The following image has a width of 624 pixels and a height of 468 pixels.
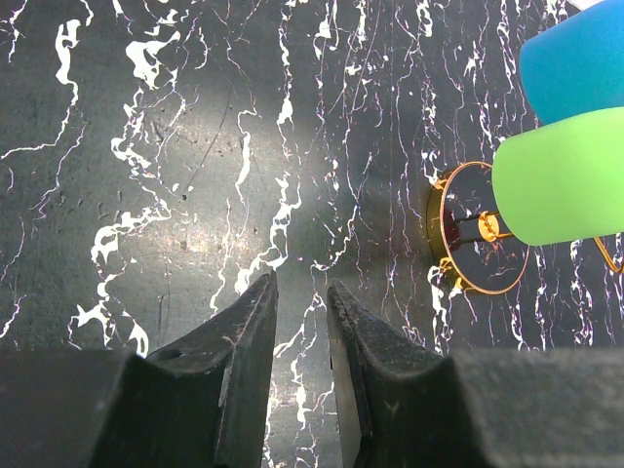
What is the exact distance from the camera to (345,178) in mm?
378

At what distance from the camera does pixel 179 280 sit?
0.292m

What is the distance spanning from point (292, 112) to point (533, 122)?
0.396m

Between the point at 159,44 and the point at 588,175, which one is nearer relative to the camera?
the point at 588,175

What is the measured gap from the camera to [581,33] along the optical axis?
269 millimetres

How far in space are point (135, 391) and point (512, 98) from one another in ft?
2.028

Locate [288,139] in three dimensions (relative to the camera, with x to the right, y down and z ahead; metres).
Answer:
(-0.016, -0.090, 0.353)

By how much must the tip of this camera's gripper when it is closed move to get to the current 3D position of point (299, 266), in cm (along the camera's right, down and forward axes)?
(-0.3, 0.8, 19.2)

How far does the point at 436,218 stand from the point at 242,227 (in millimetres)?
213

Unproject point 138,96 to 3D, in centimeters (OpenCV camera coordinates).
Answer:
(-12.9, -11.0, 29.5)

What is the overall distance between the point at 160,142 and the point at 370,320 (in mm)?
258

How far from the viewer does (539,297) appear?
0.499m

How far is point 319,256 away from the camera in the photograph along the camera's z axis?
352mm

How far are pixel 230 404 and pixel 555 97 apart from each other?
332mm

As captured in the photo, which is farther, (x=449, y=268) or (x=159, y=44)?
(x=449, y=268)

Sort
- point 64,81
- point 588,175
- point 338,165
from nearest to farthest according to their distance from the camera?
point 588,175 < point 64,81 < point 338,165

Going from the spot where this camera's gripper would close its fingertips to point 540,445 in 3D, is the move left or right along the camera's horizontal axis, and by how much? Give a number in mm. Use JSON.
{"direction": "right", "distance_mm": 20}

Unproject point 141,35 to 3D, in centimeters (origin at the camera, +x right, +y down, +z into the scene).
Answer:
(-13.1, -16.1, 30.2)

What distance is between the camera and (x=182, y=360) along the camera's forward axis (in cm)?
6.9

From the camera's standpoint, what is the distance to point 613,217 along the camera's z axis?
221 mm

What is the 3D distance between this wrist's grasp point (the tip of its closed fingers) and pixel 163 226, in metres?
0.179

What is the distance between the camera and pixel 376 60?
419mm

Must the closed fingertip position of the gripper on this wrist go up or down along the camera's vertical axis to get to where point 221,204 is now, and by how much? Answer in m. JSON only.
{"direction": "up", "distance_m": 0.046}

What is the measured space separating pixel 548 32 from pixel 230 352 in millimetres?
349

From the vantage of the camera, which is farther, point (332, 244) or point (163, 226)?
point (332, 244)

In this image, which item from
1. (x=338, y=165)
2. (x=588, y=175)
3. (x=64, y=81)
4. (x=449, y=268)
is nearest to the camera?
(x=588, y=175)

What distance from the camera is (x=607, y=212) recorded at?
0.219 metres
